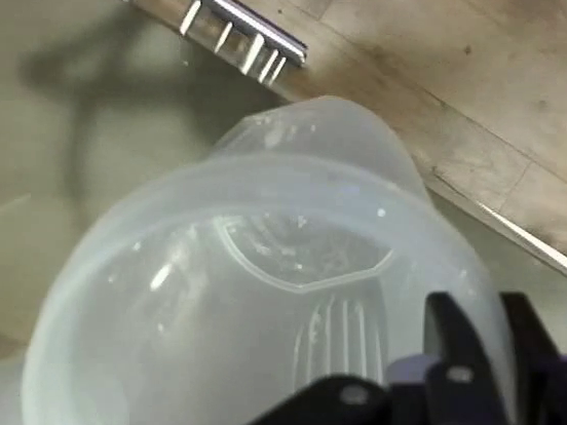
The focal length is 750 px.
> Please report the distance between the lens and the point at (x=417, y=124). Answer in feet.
4.0
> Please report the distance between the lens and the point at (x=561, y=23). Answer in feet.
3.9
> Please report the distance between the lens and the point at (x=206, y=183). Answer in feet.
0.5
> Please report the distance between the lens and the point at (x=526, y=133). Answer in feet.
4.0
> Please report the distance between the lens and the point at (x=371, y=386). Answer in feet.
0.4
